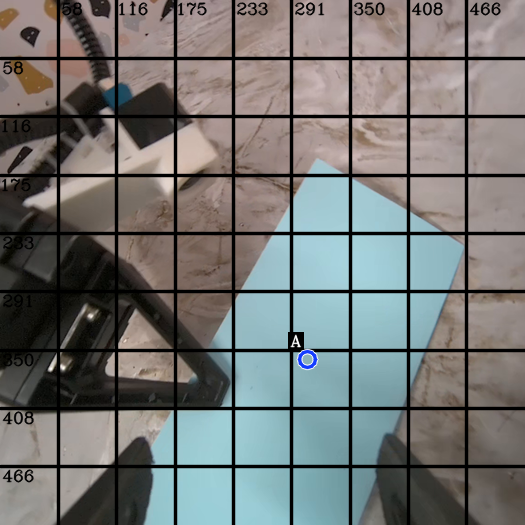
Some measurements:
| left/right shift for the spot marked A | Right 2 cm. |
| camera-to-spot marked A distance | 16 cm. |
